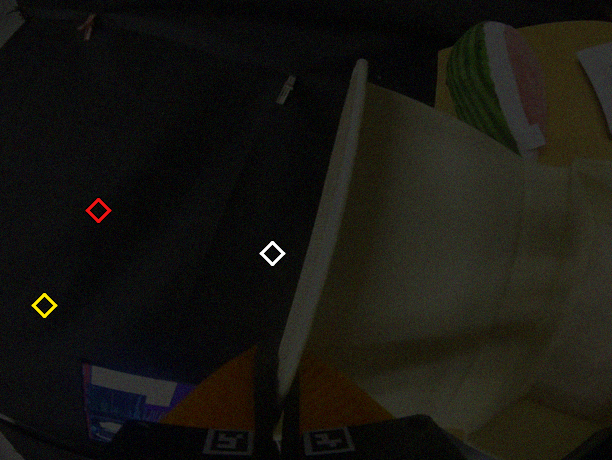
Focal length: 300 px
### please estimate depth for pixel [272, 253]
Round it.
85 cm.

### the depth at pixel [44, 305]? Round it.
62 cm.

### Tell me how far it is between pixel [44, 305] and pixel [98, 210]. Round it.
41 cm.

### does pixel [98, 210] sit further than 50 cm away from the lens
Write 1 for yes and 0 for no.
1

